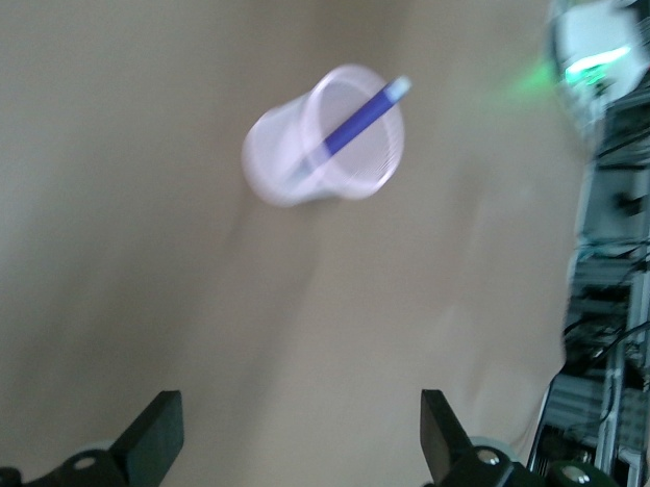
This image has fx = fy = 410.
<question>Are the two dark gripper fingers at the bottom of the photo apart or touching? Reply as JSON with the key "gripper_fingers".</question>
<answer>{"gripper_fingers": "apart"}</answer>
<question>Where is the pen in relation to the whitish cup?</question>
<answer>The pen is in the whitish cup, with one end sticking out.</answer>
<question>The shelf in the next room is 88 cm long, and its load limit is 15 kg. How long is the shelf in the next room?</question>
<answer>88 cm</answer>
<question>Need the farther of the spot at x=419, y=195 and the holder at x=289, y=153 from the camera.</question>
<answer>the spot at x=419, y=195</answer>
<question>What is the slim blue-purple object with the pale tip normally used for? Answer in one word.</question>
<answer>Writing</answer>
